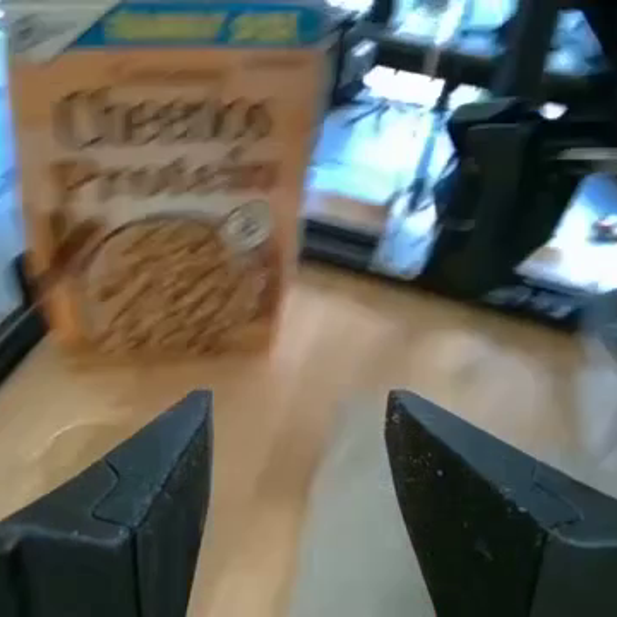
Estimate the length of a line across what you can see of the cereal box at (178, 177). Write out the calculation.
Physical size ~ 21.0 cm
Edge pixels: (21, 177), (304, 177)
Apparent size = 304 - 21 = 283 px
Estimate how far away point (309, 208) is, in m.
0.734
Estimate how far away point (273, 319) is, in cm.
52.6
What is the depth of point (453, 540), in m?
0.078
